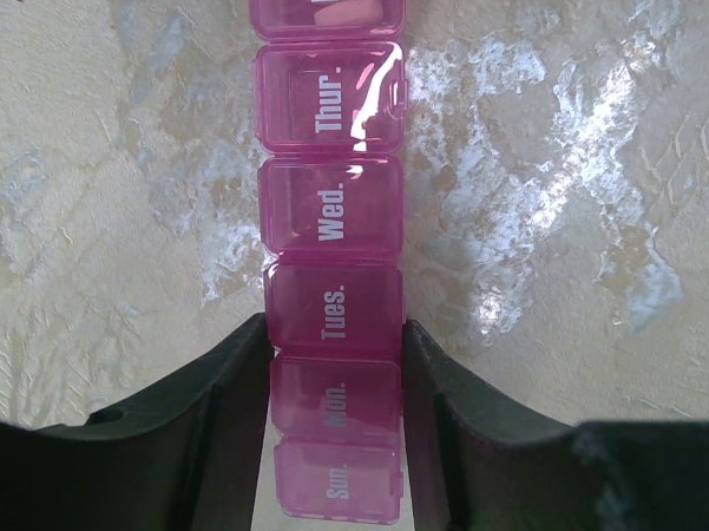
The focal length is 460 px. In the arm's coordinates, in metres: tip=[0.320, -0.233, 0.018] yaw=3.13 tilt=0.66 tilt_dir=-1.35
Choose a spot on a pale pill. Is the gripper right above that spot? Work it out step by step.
Pale pill: pixel (359, 11)
Where the gripper would land: (337, 327)
Offset right in the image ≈ 0.009 m
Offset up in the image ≈ 0.090 m
Image right, in the arm's axes = (cos(yaw), sin(yaw)) = (cos(3.13), sin(3.13)) = (-1.000, 0.012)
Image up, in the arm's axes = (-sin(yaw), cos(yaw)) = (-0.012, -1.000)
Move = offset right * image right + offset up * image up = 0.009 * (-1.000, 0.012) + 0.090 * (-0.012, -1.000) = (-0.010, -0.090) m
New position = tip + move = (0.320, -0.233) + (-0.010, -0.090) = (0.310, -0.323) m
Length of the move = sqrt((-0.010)^2 + (-0.090)^2) = 0.091 m
Lined up (within 0.02 m)? 0.091 >= 0.02, so no
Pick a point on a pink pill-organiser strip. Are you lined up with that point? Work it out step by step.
Pink pill-organiser strip: pixel (329, 73)
Where the gripper would land: (337, 327)
Offset right in the image ≈ 0.002 m
Offset up in the image ≈ 0.075 m
Image right, in the arm's axes = (cos(yaw), sin(yaw)) = (cos(3.13), sin(3.13)) = (-1.000, 0.012)
Image up, in the arm's axes = (-sin(yaw), cos(yaw)) = (-0.012, -1.000)
Move = offset right * image right + offset up * image up = 0.002 * (-1.000, 0.012) + 0.075 * (-0.012, -1.000) = (-0.003, -0.075) m
New position = tip + move = (0.320, -0.233) + (-0.003, -0.075) = (0.317, -0.308) m
Length of the move = sqrt((-0.003)^2 + (-0.075)^2) = 0.075 m
Lined up (within 0.02 m)? 0.075 >= 0.02, so no
